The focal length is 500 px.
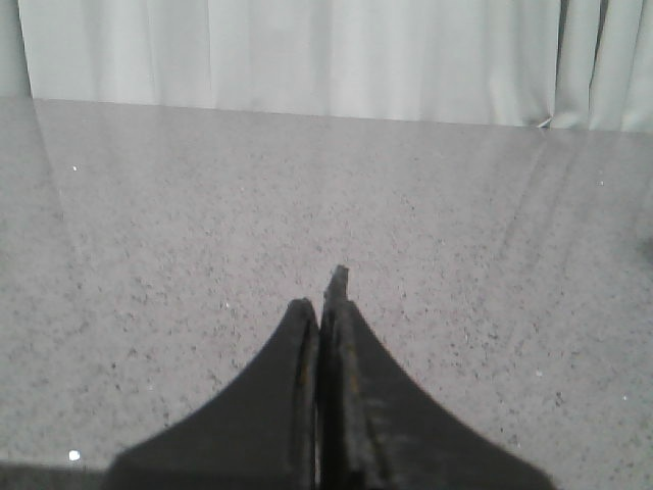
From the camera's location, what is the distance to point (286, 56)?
2.468 feet

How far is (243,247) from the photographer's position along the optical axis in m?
0.403

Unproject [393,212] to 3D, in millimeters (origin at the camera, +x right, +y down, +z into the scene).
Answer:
(63, -9, 475)

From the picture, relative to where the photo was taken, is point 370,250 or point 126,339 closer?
point 126,339

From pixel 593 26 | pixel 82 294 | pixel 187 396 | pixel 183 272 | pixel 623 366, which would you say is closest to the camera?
pixel 187 396

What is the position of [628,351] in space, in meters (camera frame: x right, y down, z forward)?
(0.183, 0.079, 0.308)

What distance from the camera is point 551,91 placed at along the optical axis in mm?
757

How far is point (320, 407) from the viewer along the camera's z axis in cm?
10.8

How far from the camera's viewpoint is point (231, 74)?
77.0cm

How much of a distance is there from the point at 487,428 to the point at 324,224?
0.235 m

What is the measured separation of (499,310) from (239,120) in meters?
0.517

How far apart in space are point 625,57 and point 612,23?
0.181ft

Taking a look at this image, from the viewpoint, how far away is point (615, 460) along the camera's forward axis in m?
0.236

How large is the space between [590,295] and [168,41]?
666mm

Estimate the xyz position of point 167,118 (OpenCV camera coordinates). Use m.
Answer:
(-0.232, -0.151, 0.732)

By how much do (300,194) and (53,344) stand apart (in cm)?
27.0

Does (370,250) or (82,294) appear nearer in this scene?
(82,294)

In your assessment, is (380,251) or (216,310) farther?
(380,251)

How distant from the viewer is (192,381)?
270mm

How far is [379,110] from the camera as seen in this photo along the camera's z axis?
31.09 inches

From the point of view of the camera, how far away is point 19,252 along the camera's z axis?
1.253 feet

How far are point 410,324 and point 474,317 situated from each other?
0.146 ft

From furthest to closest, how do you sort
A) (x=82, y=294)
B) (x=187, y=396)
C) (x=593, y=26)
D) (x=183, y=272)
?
1. (x=593, y=26)
2. (x=183, y=272)
3. (x=82, y=294)
4. (x=187, y=396)
